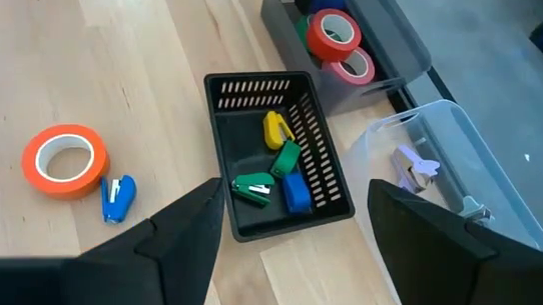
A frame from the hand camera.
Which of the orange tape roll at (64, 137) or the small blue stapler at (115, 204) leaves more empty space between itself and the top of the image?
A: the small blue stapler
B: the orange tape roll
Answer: A
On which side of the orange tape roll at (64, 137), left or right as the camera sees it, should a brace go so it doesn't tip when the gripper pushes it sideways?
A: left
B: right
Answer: A
